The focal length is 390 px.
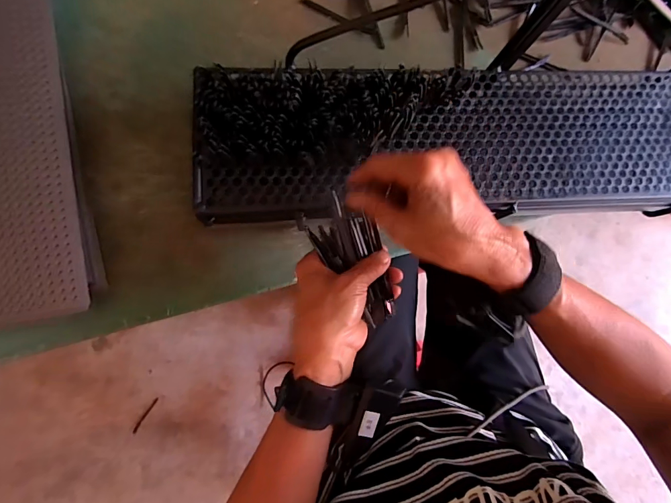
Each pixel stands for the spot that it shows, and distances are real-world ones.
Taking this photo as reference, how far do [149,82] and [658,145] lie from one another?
1.856 ft

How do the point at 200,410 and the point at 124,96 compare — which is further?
the point at 200,410

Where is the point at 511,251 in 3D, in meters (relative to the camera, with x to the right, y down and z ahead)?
(0.122, 0.000, 0.260)

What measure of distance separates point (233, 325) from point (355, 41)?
740 millimetres

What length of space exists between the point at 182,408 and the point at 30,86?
0.791 meters

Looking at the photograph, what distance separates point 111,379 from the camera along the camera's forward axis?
0.964 metres

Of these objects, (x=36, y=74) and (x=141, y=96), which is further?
(x=141, y=96)

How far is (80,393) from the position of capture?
0.950 metres

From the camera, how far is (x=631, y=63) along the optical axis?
1.568ft

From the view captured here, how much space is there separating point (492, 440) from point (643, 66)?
19.98 inches

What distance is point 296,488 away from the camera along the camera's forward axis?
12.03 inches

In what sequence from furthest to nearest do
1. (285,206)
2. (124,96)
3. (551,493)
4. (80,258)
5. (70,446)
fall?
1. (70,446)
2. (124,96)
3. (80,258)
4. (285,206)
5. (551,493)

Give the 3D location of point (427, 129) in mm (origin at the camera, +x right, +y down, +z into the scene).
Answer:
(93, -122, 383)

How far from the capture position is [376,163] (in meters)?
0.278

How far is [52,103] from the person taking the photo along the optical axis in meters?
0.413

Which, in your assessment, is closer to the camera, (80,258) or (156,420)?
(80,258)

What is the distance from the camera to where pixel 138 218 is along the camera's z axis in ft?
1.456

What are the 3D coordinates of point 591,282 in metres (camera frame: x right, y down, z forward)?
(0.683, 0.081, 0.983)

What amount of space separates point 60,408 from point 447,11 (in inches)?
43.68

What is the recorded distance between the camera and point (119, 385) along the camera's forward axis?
3.182 ft

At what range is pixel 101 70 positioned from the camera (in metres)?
0.456

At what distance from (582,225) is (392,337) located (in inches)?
30.94

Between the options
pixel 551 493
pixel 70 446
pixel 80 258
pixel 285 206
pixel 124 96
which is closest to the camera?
pixel 551 493
